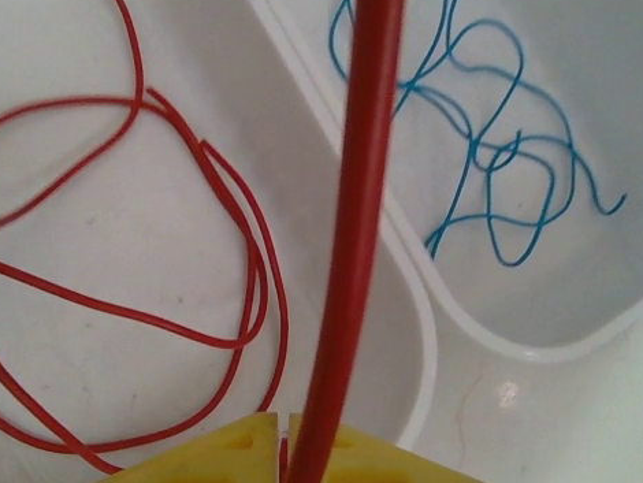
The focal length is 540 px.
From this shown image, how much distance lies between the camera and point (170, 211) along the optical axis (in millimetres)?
216

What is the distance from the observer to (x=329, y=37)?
0.821 ft

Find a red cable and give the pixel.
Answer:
(364,188)

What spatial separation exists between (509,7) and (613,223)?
0.123 m

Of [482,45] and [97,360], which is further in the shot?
[482,45]

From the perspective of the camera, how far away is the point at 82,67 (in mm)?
212

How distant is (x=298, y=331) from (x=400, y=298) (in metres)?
0.059

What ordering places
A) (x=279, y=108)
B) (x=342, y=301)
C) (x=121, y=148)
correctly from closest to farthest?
1. (x=342, y=301)
2. (x=279, y=108)
3. (x=121, y=148)

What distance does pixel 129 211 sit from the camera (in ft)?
0.690

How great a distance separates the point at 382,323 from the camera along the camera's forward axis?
0.629ft

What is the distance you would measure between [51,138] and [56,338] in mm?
78

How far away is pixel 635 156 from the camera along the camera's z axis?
0.881 feet

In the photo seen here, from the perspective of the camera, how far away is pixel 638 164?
0.268 metres

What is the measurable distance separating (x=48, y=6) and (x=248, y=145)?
10.0 cm

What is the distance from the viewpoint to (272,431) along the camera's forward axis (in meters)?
0.082

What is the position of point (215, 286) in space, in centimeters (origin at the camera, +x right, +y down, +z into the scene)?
(-4.3, 1.8, 21.7)

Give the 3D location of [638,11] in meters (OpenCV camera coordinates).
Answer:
(0.136, -0.099, 0.242)
